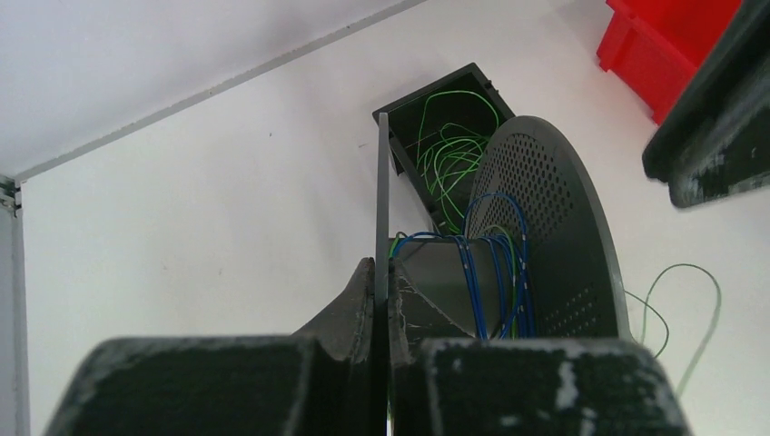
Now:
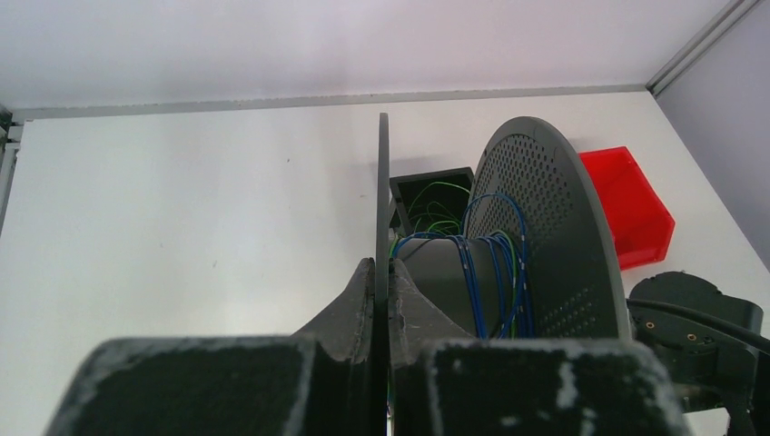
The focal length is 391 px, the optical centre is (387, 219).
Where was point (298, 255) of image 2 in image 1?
[306, 237]
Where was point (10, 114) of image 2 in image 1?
[13, 181]
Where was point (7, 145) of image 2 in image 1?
[17, 212]
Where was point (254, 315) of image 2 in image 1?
[274, 316]
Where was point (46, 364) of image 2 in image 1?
hidden
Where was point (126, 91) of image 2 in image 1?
[97, 119]
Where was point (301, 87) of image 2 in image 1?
[265, 48]
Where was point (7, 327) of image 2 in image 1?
[51, 385]
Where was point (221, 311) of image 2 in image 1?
[239, 320]
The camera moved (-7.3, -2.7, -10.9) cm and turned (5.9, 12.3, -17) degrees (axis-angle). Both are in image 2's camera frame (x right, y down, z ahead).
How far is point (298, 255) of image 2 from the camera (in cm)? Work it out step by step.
Same point in image 1: (306, 237)
Lens distortion: small
Without the rotation = (306, 237) rotated by (-5.9, -12.3, 17) degrees = (205, 240)
Disparity in x = 205 − 298 = -93 px
Pixels from centre = 205 − 387 = -182 px
Depth = (focal length × move right − pixels from centre × move ahead) ÷ disparity = (391 × (-7.3) − (-182) × (-10.9)) ÷ (-93) = (-2854.3 − 1983.8) ÷ (-93) = -4838.1 ÷ (-93) = 52.0 cm
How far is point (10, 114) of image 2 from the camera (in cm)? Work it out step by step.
Same point in image 1: (13, 181)
Lens distortion: small
Without the rotation = (13, 181) rotated by (-5.9, -12.3, 17) degrees = (-147, 67)
Disparity in x = -147 − 10 = -157 px
Pixels from centre = -147 − 387 = -534 px
Depth = (focal length × move right − pixels from centre × move ahead) ÷ disparity = (391 × (-7.3) − (-534) × (-10.9)) ÷ (-157) = (-2854.3 − 5820.6) ÷ (-157) = -8674.9 ÷ (-157) = 55.3 cm
